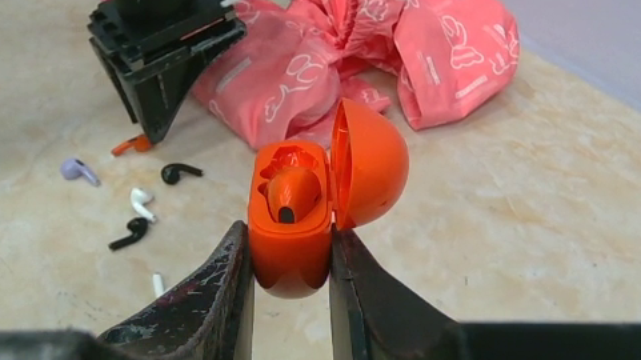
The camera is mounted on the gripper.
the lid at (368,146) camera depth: 12 cm
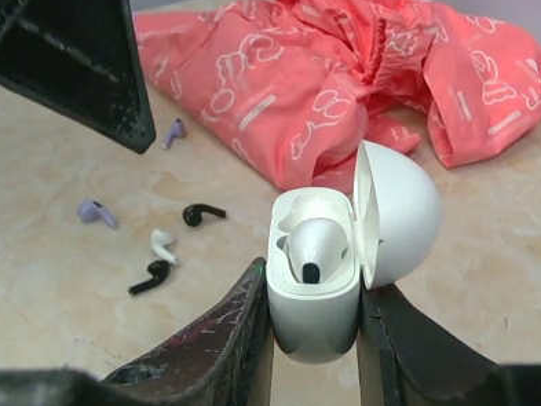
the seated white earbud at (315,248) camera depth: 11 cm
